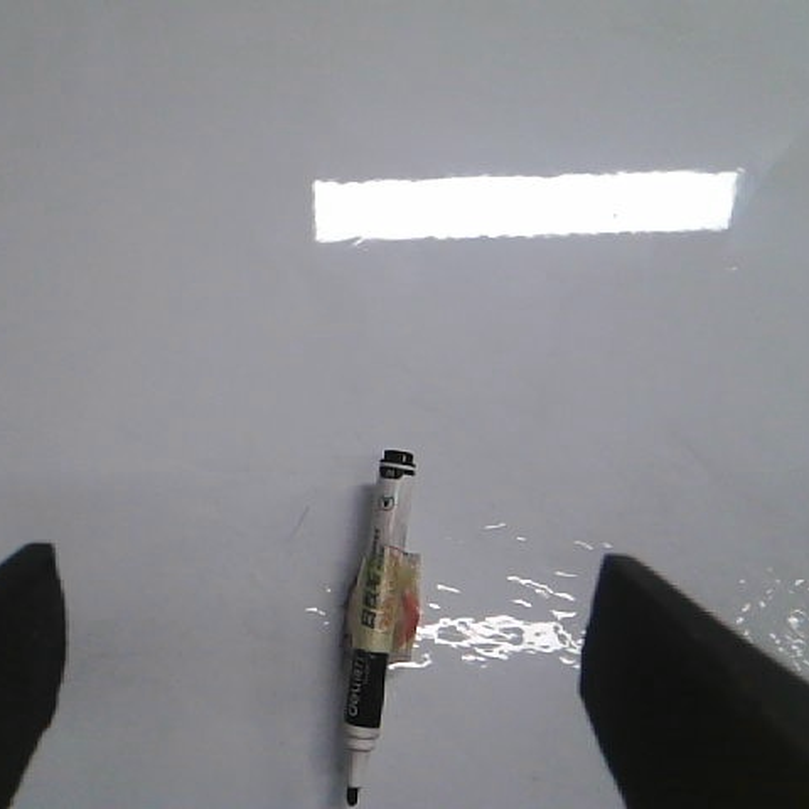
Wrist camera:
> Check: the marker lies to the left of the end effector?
no
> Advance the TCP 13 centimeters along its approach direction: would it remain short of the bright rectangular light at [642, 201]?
yes
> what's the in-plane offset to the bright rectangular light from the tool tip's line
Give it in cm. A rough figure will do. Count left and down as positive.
-16, -1
